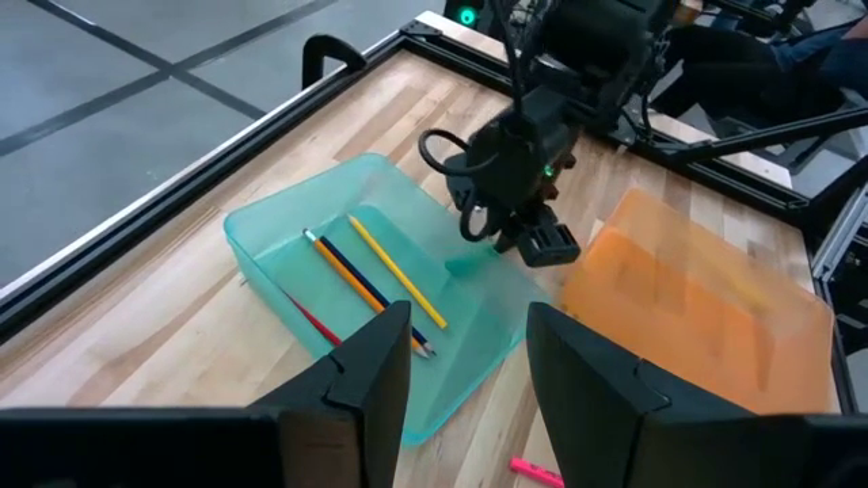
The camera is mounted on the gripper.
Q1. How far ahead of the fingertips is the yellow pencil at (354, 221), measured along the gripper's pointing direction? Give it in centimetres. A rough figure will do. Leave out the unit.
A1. 38

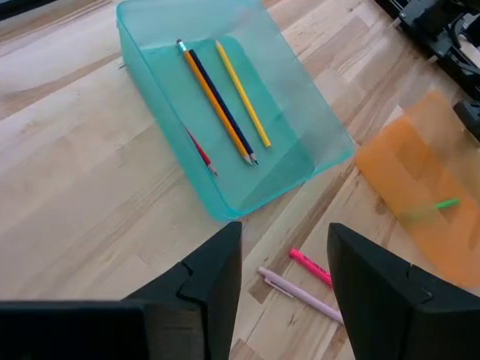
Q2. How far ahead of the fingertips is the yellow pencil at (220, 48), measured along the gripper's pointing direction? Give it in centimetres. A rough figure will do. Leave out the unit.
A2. 38

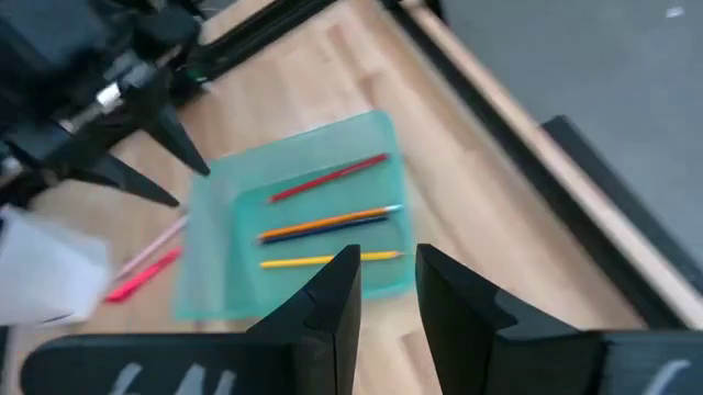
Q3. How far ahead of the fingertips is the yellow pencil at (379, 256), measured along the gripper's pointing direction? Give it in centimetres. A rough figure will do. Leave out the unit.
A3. 24

